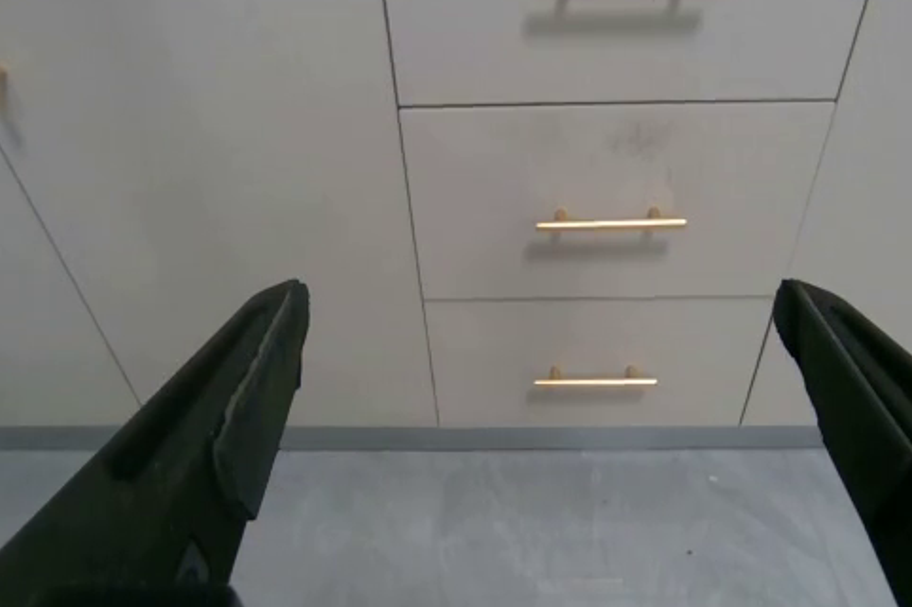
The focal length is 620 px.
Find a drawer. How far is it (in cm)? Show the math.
Pixel: (706, 161)
Opposite edges: (412, 204), (806, 197)
Size in the image = √((806 - 412)² + (204 - 197)²) = 394 px
Actual size ≈ 41.6 cm
Distance from the camera = focal length × actual size / size in the image = 620 × 41.6 / 394 = 65.5 cm
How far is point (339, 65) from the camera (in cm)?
56.0
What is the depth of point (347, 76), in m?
0.566
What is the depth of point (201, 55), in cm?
55.9
